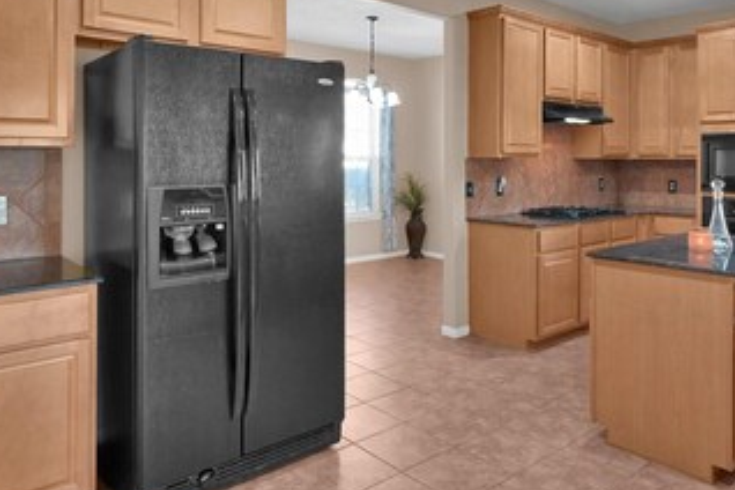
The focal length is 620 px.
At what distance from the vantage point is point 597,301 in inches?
118

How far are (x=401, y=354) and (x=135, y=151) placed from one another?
262 cm

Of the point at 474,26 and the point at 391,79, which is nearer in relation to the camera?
the point at 474,26

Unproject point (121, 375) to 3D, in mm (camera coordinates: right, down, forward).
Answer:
(-954, 490, 2610)

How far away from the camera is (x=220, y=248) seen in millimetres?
2627

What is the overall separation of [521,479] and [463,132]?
104 inches

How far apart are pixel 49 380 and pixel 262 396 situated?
2.67 feet

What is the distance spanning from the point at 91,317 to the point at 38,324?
177 mm

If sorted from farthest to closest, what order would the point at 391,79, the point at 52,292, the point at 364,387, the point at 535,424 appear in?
the point at 391,79, the point at 364,387, the point at 535,424, the point at 52,292

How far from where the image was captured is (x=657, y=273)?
2.77 metres

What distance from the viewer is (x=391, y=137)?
326 inches

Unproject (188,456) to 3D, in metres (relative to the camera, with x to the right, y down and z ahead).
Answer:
(-0.69, 0.81, 2.63)

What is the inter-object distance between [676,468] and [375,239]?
591cm

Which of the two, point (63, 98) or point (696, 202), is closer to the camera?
point (63, 98)

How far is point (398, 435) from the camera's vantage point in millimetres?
3231

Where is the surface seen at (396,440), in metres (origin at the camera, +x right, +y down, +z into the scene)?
(0.16, 0.93, 3.18)

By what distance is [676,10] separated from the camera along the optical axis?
5.35 m

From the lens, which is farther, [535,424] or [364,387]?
[364,387]

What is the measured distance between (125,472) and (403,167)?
6.43m

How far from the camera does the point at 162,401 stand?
254 cm

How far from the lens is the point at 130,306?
2.50 m

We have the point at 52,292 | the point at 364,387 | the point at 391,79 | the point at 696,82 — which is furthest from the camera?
the point at 391,79

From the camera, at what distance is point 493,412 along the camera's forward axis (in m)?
3.45
